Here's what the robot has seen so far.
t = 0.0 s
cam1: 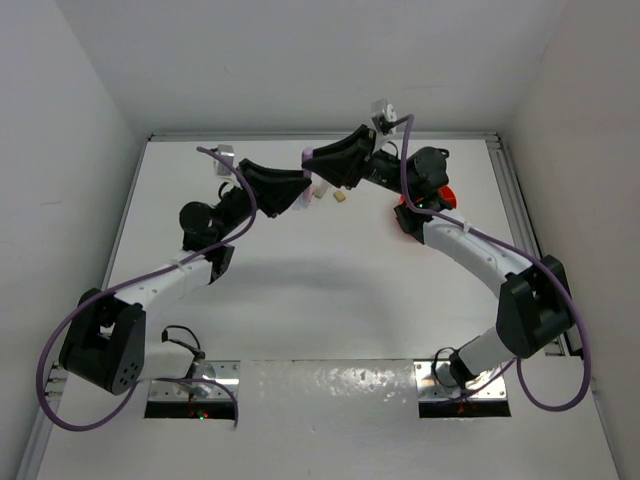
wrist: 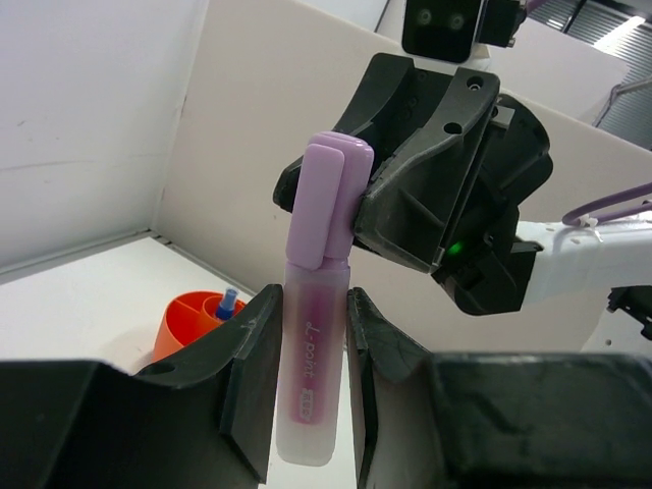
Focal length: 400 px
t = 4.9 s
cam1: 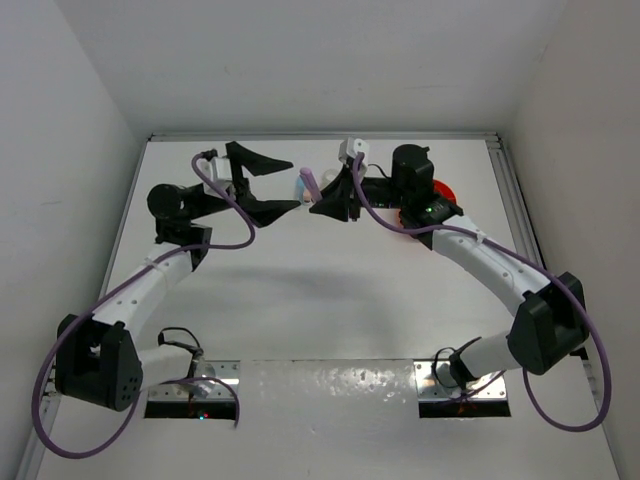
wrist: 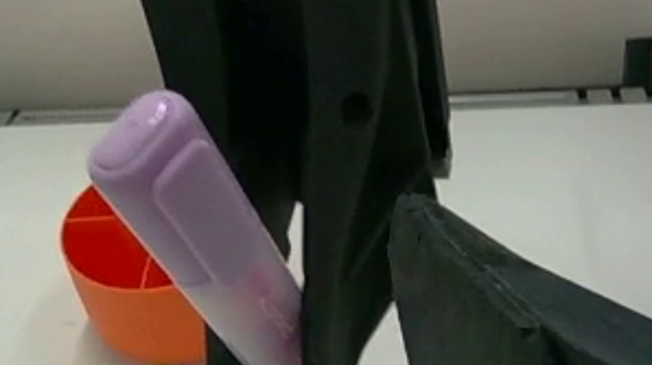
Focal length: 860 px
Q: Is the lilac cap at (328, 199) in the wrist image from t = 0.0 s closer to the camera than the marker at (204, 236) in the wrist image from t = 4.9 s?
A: yes
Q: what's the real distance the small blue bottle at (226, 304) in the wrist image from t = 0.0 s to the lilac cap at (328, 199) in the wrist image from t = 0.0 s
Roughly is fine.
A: 41 centimetres
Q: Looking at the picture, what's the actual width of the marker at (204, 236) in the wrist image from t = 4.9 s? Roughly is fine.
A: 2 centimetres
